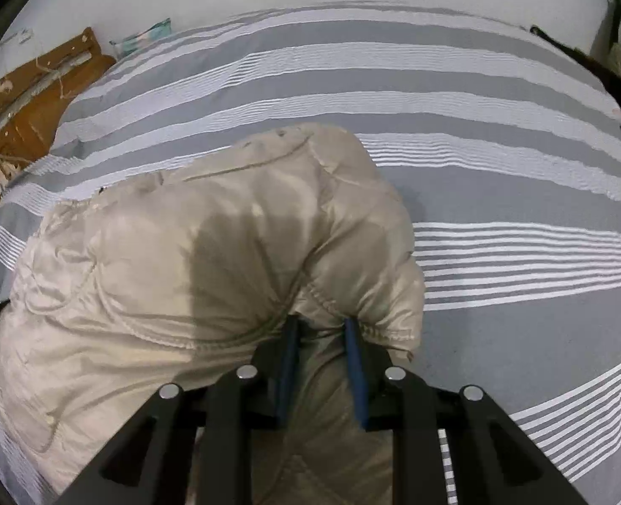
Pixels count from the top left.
How much distance separates the camera from the surface at [248, 159]? [m] Round it.
=> approx. 0.16 m
How far apart are the surface at [248, 159] and the surface at [293, 99] in real space, point to point? [m] Round it.
=> approx. 0.37 m
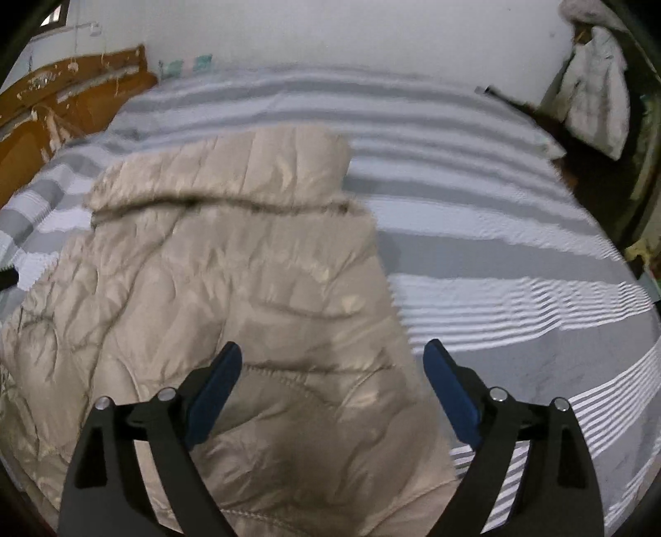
How much distance separates the camera from the surface at [282, 461]? [m] Round it.
=> approx. 0.10 m
How far apart are the surface at [283, 153] and the surface at [282, 461] in real space, point to point? [m] Round it.
=> approx. 0.34 m
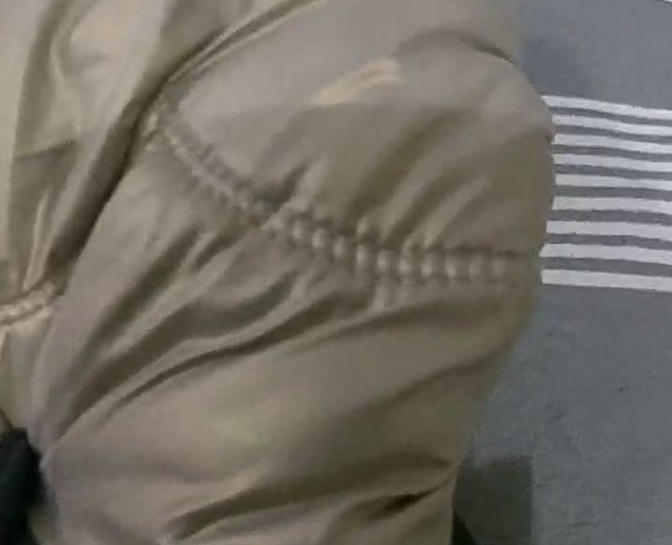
How much distance separates the camera from the surface at [202, 42]? [m] Round it.
=> approx. 0.10 m
How far apart are the surface at [631, 220] and the surface at [486, 194] in real space, point to point? [m] Round it.
=> approx. 0.12 m
